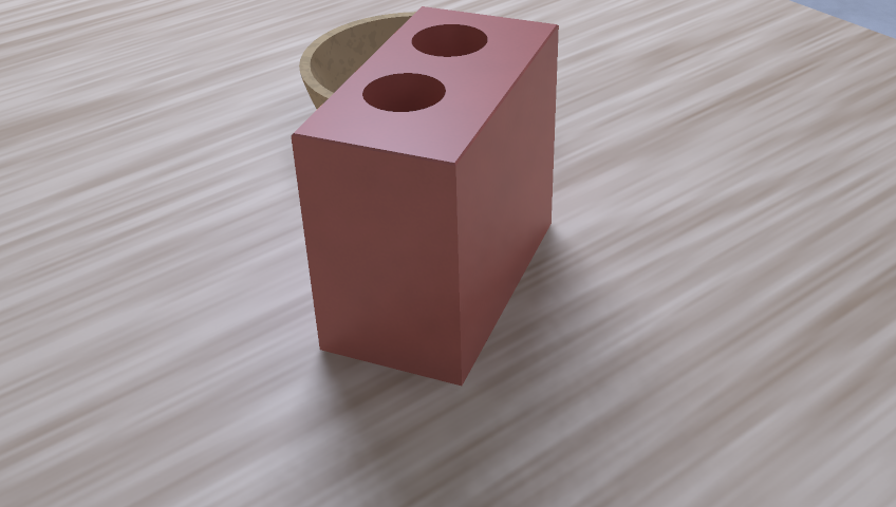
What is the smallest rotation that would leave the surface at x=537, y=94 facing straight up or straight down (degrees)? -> 90
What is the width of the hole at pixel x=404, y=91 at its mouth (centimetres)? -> 2.1
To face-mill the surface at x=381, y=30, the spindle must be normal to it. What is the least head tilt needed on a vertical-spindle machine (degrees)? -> 76
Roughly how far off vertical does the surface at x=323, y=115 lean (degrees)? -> 90
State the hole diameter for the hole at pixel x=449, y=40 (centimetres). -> 2.1
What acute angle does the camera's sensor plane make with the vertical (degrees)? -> 36
